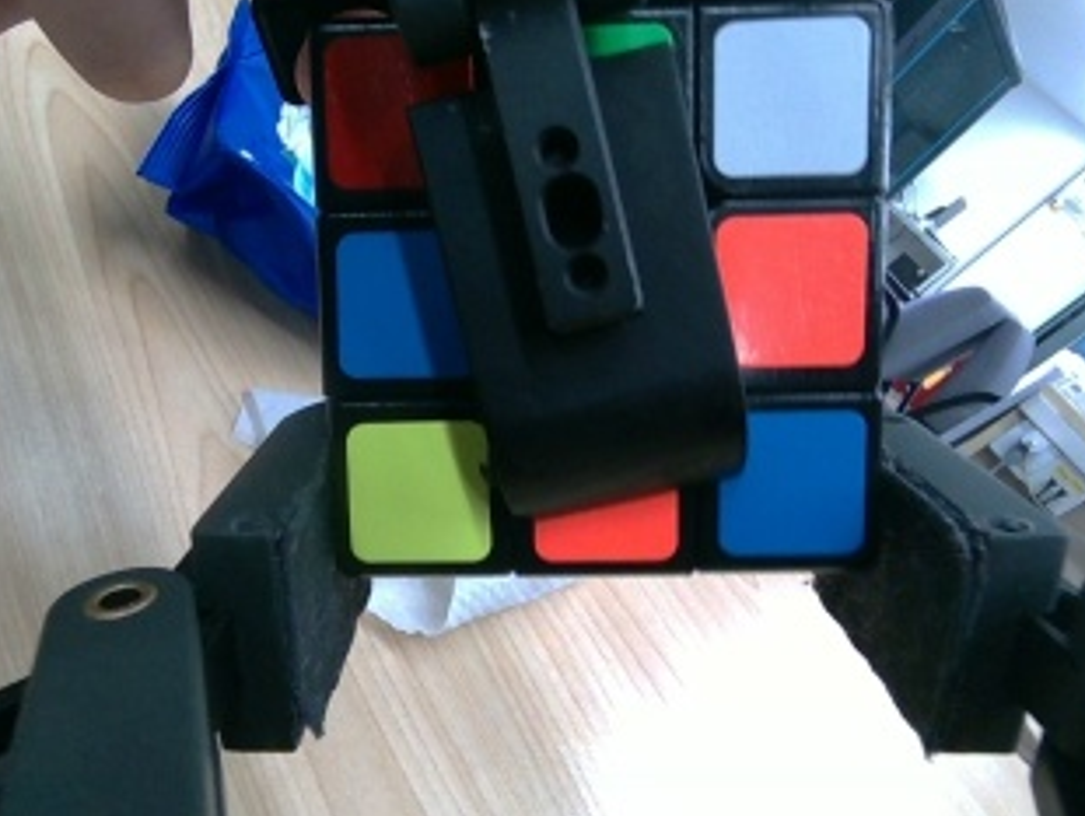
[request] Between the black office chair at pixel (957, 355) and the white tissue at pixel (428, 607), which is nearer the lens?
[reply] the white tissue
